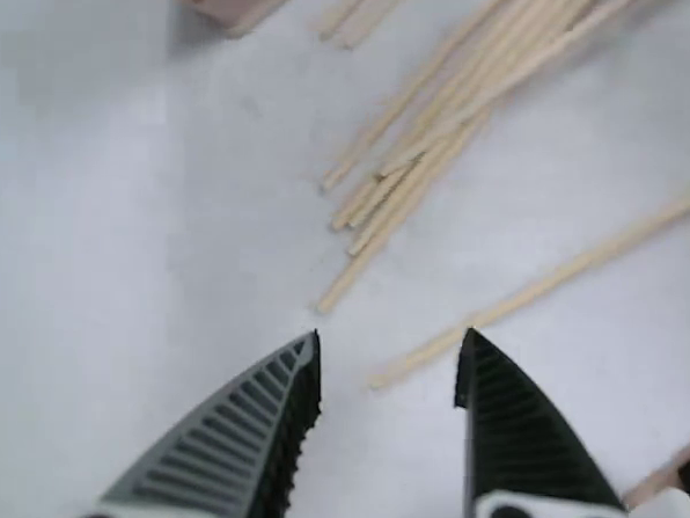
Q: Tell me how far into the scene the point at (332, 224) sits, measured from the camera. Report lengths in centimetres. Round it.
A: The depth is 22 centimetres.
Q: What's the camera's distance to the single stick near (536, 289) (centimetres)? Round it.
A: Roughly 20 centimetres from the viewpoint.
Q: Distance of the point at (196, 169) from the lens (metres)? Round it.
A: It's about 0.23 metres away.
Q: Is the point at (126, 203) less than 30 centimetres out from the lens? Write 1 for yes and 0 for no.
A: 1
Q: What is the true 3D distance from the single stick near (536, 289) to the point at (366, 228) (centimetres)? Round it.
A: Straight line: 7 centimetres.
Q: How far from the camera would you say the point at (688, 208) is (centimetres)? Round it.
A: About 18 centimetres.
